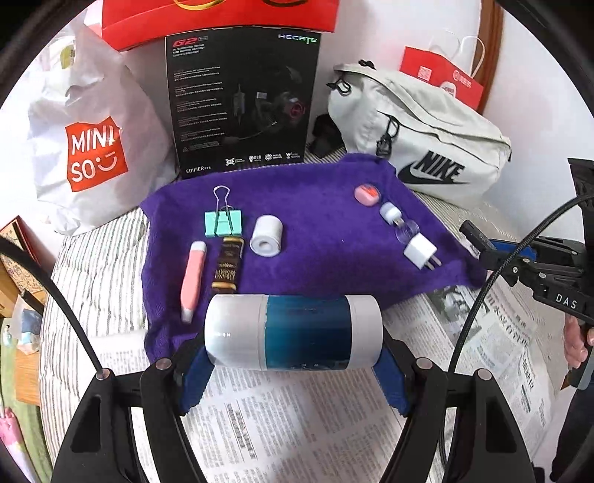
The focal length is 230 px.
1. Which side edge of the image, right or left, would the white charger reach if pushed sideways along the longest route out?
left
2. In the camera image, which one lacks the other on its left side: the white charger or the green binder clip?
the green binder clip
